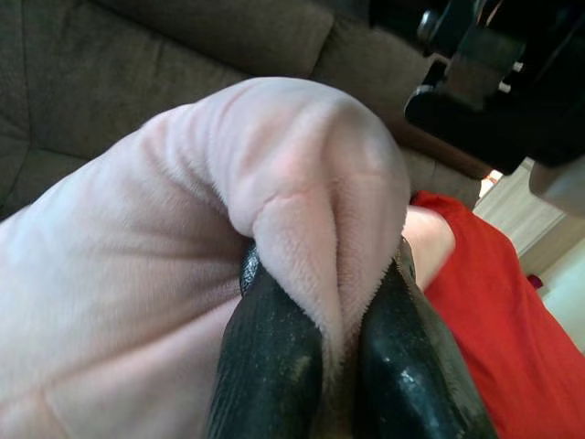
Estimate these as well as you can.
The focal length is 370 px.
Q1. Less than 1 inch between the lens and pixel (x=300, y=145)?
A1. no

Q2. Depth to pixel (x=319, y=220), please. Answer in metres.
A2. around 0.061 metres

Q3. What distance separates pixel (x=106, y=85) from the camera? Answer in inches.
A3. around 19.1 inches

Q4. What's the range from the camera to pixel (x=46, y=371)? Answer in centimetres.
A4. around 8.9 centimetres

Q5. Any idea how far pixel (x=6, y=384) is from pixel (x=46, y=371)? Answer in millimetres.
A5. around 9 millimetres

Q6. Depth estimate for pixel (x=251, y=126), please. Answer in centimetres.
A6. around 7.6 centimetres

